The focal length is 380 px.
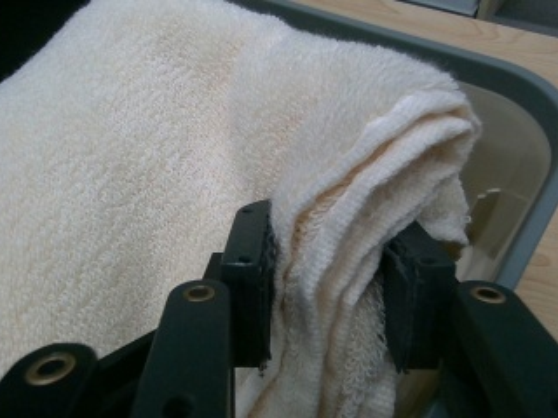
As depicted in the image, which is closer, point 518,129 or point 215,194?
point 215,194

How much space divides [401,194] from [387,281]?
1.9cm

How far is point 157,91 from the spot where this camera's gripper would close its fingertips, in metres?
0.063

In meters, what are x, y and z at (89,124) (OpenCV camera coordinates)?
(-0.058, -0.026, 0.117)

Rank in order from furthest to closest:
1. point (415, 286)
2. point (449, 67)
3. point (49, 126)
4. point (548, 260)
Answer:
point (548, 260) → point (449, 67) → point (49, 126) → point (415, 286)

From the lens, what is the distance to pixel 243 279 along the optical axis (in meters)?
0.072

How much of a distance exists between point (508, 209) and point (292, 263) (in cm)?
12.0

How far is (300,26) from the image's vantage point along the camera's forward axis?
189 mm

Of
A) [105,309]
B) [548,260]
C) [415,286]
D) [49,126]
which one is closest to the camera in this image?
[415,286]

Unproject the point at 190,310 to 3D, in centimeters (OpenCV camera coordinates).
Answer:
(-1.4, 1.7, 6.2)

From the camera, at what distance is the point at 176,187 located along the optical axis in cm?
10.8

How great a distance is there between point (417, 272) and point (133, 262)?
73mm

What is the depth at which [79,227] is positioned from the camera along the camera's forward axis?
10.6 centimetres

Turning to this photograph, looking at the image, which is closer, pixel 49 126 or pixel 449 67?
pixel 49 126

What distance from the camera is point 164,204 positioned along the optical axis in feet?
0.351

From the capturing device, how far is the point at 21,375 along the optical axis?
0.053 metres

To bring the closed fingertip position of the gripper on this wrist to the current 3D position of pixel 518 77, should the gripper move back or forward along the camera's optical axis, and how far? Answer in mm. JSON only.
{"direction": "forward", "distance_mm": 20}

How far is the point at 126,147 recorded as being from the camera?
11.1 centimetres

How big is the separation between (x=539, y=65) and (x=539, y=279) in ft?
0.554

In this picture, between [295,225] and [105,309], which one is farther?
[105,309]

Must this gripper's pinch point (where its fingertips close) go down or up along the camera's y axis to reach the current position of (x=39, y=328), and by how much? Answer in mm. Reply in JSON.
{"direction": "down", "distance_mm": 25}

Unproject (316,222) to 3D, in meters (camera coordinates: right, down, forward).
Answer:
(0.008, 0.003, 0.076)

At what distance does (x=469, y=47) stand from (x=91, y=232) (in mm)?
294

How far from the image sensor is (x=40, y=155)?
118 millimetres

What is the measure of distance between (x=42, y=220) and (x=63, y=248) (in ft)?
0.039

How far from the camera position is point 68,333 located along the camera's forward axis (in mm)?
99

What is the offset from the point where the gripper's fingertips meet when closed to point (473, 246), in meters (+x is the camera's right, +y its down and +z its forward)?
(0.084, 0.012, 0.070)
